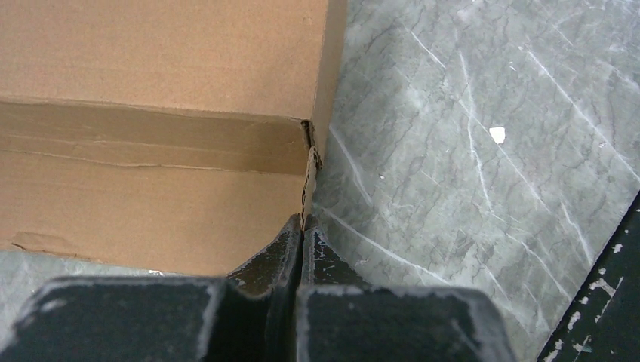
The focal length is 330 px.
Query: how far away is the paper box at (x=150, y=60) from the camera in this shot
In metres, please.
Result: 0.125 m.
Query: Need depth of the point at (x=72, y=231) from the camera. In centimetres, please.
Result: 17.4 cm.
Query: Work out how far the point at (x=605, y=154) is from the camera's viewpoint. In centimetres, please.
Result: 17.2 cm.
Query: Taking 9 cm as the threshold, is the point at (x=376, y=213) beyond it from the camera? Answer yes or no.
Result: Yes.
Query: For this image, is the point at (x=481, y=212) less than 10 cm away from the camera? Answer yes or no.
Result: No.
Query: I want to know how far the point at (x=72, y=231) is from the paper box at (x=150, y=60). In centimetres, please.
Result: 11.2 cm.
